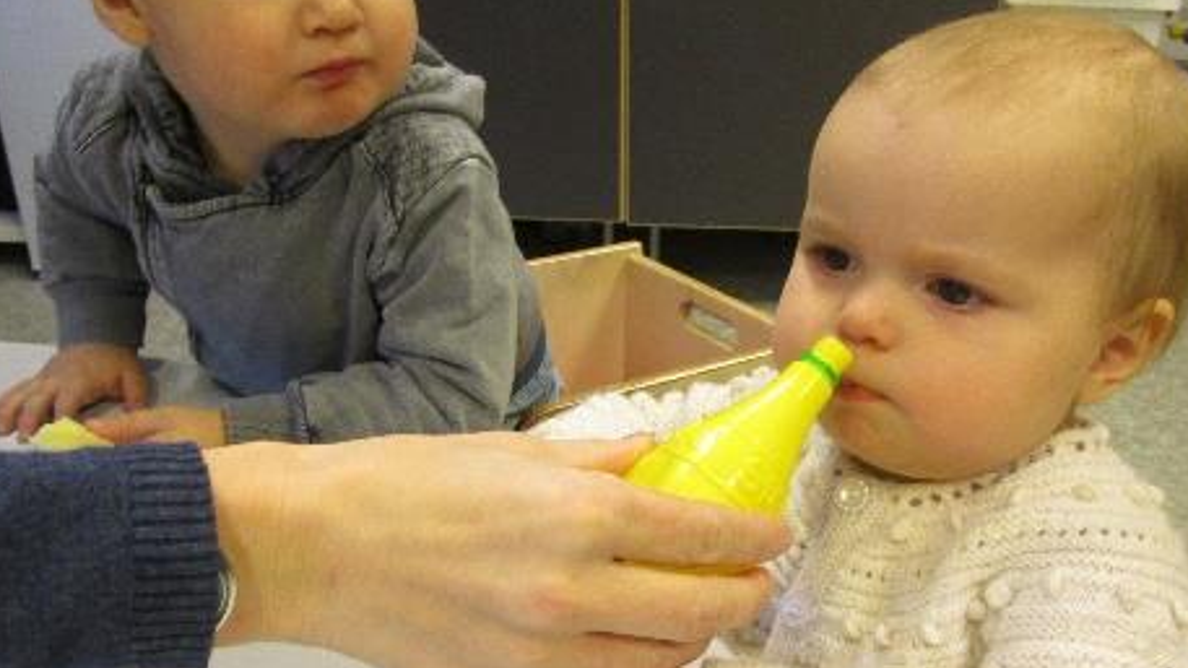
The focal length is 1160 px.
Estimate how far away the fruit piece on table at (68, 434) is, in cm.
65.1
